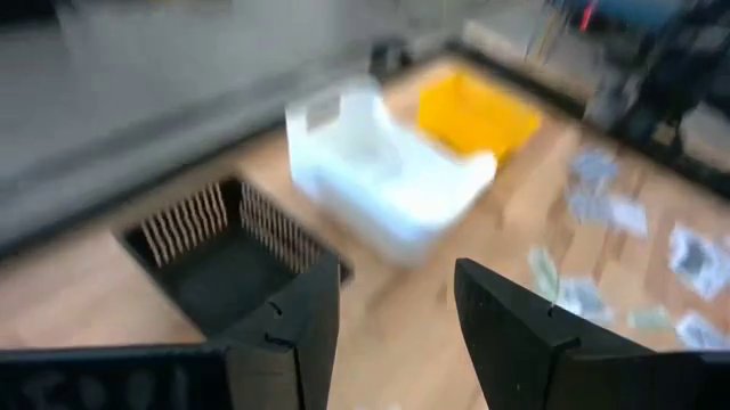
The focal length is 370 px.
Who's farther from the camera here, point 438,251 or point 525,173?
Point 525,173 is further away.
Range to point 429,383?
0.275 m.
Could you work out the distance between point 617,229 and point 337,239?
Somewhere around 0.303 m.
Estimate how far from the lens point 363,288 is.
It's 0.314 m away.
Depth of point 602,137 from the viewer?
The camera is 0.495 m from point 602,137.
Can you tell if point 337,239 is closer to the camera than point 617,229?
Yes.
